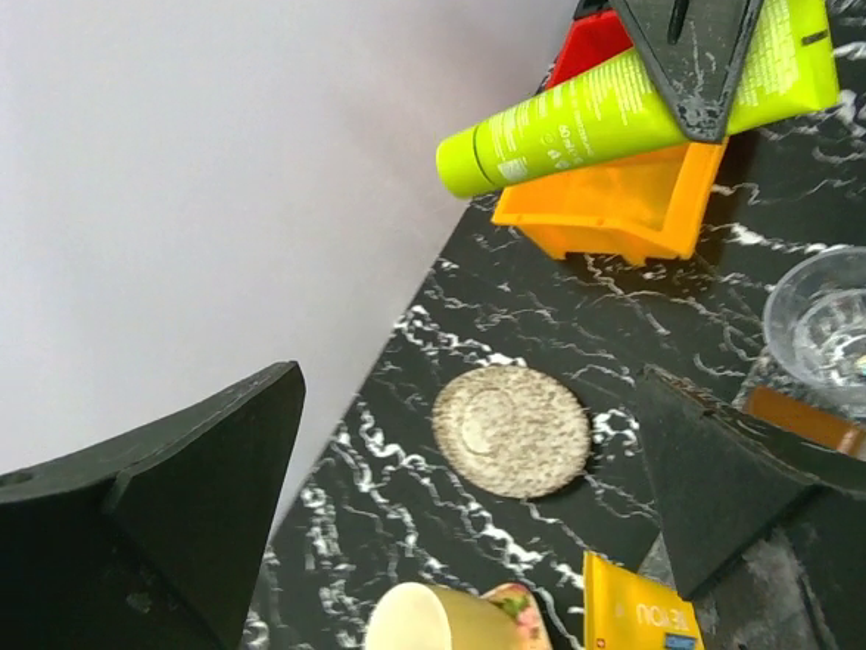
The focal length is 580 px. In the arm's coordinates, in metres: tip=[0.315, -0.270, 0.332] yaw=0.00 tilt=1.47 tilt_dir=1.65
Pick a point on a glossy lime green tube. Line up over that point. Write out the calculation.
Glossy lime green tube: at (604, 115)
Spot straight below the gripper: (785, 552)
Offset right in the image ≈ 0.037 m, after correcting for the viewing angle (in raw pixels, the point is left of the landing spot)
Offset up in the image ≈ 0.104 m
Image right, in the arm's axes = (cos(yaw), sin(yaw)) = (cos(0.00), sin(0.00)) = (1.000, 0.000)
Image up, in the arm's axes = (-sin(yaw), cos(yaw)) = (0.000, 1.000)
Move = offset right × image right + offset up × image up = 0.037 × (1.000, 0.000) + 0.104 × (0.000, 1.000) = (0.037, 0.104) m
New position = tip + move = (0.315, -0.270) + (0.037, 0.104) = (0.352, -0.166) m
Distance to move = √(0.037² + 0.104²) = 0.110 m
Lined up to begin with (within 0.02 m)? 0.110 ≥ 0.02, so no
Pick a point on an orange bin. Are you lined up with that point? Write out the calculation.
Orange bin: at (636, 208)
Spot straight below the gripper: (785, 552)
Offset right in the image ≈ -0.048 m
Offset up in the image ≈ 0.305 m
Image right, in the arm's axes = (cos(yaw), sin(yaw)) = (cos(0.00), sin(0.00)) = (1.000, 0.000)
Image up, in the arm's axes = (-sin(yaw), cos(yaw)) = (0.000, 1.000)
Move = offset right × image right + offset up × image up = -0.048 × (1.000, 0.000) + 0.305 × (0.000, 1.000) = (-0.048, 0.305) m
New position = tip + move = (0.315, -0.270) + (-0.048, 0.305) = (0.267, 0.035) m
Distance to move = √((-0.048)² + 0.305²) = 0.309 m
Lined up (within 0.02 m)? 0.309 ≥ 0.02, so no
